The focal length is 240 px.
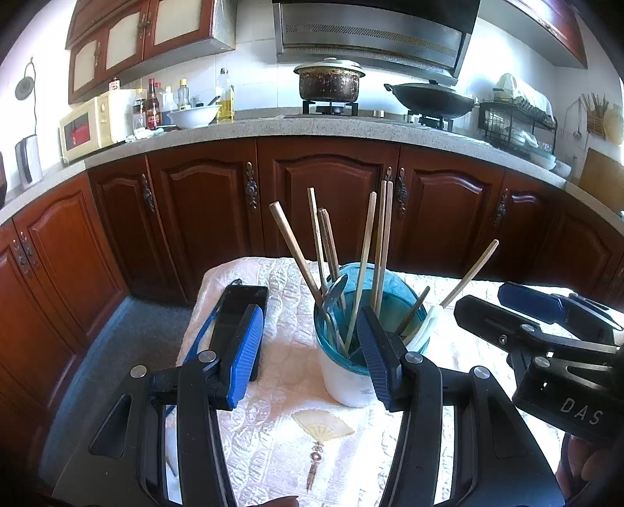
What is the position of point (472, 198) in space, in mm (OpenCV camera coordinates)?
(536, -185, 641)

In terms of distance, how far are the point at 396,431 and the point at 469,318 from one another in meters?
0.210

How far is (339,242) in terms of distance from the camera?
775 millimetres

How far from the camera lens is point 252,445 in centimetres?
20.3

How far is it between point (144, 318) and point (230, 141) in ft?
3.079

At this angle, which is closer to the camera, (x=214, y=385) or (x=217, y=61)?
(x=214, y=385)

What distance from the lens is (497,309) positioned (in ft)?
0.298

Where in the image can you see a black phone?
(238, 320)

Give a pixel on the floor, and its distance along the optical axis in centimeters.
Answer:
(133, 335), 86.5 centimeters

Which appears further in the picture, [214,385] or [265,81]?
[265,81]

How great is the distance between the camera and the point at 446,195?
649mm

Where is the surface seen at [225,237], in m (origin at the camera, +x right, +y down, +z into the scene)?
(-0.287, -0.060, 0.792)

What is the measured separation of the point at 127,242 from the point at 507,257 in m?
1.605

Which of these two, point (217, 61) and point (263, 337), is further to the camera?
point (217, 61)

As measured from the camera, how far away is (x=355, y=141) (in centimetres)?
59.1

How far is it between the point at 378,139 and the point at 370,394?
58.3cm

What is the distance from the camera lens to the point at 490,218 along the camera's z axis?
665mm

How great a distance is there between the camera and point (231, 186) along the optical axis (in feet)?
2.250

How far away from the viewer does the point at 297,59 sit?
2.778 feet
